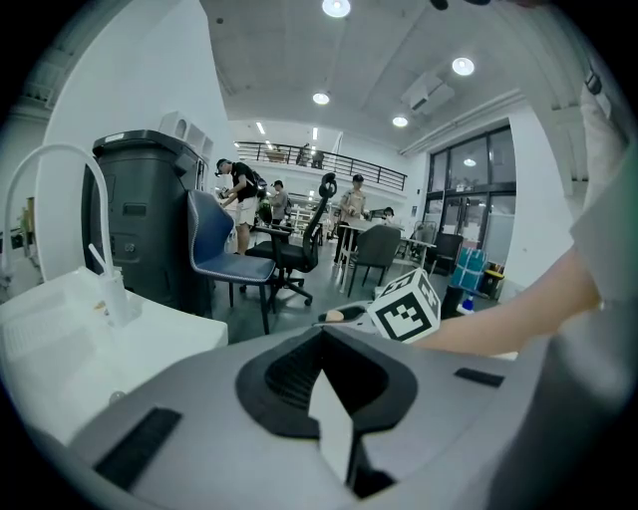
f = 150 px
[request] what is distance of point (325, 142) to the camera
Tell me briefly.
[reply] Looks like 5.12 m.
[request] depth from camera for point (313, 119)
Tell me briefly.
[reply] Roughly 4.29 m.
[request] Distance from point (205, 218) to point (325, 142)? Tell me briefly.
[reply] Roughly 6.18 m in a straight line.
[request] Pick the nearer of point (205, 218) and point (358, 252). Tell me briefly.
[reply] That's point (205, 218).
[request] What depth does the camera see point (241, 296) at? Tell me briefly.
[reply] Approximately 1.18 m.
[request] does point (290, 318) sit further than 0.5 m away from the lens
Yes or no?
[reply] Yes
